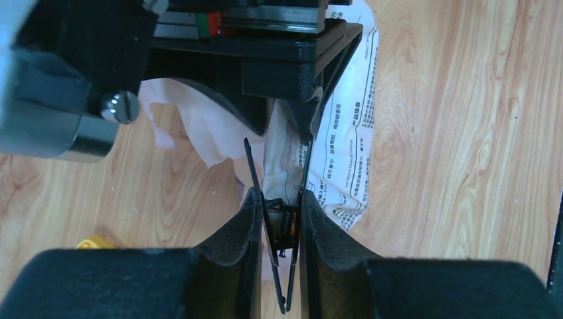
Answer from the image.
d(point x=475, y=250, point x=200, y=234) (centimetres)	27
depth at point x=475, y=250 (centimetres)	27
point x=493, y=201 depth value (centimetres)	27
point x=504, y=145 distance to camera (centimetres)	27
